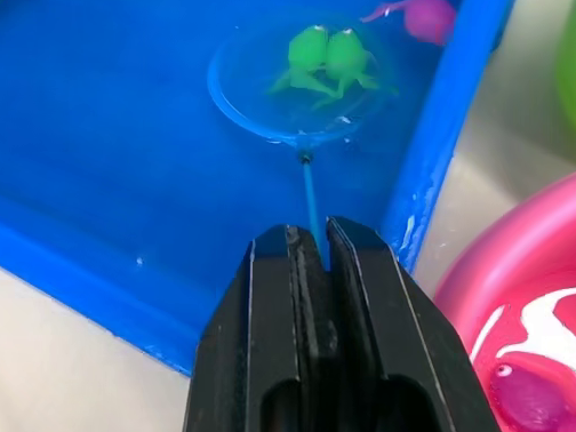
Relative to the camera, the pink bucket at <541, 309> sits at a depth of 14.9cm.
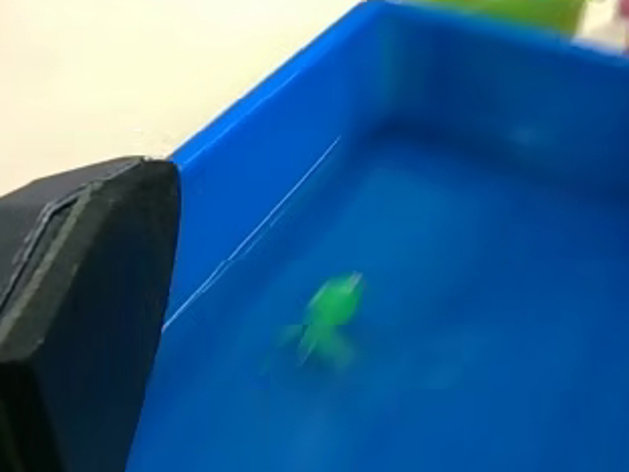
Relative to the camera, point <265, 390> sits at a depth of 27.8cm.
